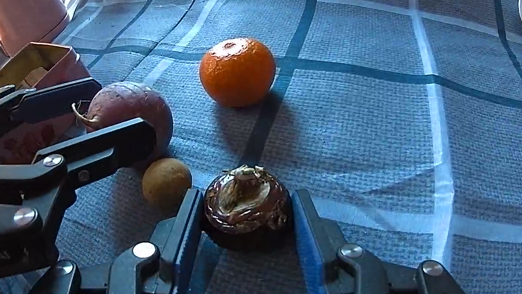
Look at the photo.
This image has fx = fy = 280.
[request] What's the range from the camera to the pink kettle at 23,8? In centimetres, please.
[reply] 31.5 cm
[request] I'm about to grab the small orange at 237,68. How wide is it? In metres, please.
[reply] 0.047 m
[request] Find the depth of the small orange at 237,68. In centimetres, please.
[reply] 15.9 cm
